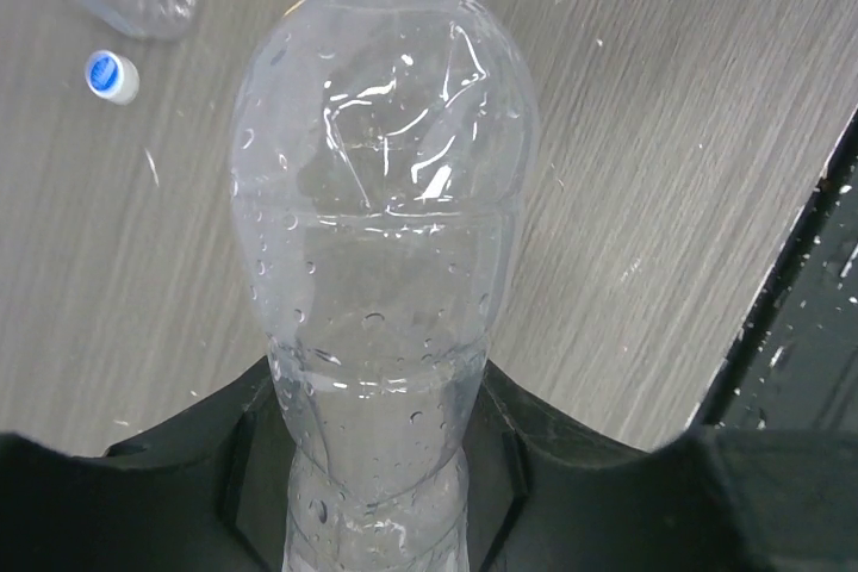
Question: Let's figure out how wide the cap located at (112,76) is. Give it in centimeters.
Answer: About 3.5 cm, judging by the image.

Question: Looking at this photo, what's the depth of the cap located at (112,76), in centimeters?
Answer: Estimated at 34.2 cm.

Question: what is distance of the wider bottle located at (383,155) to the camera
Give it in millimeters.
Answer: Close to 88 mm.

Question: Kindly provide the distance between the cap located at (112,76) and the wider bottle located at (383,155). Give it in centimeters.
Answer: About 33.4 cm.

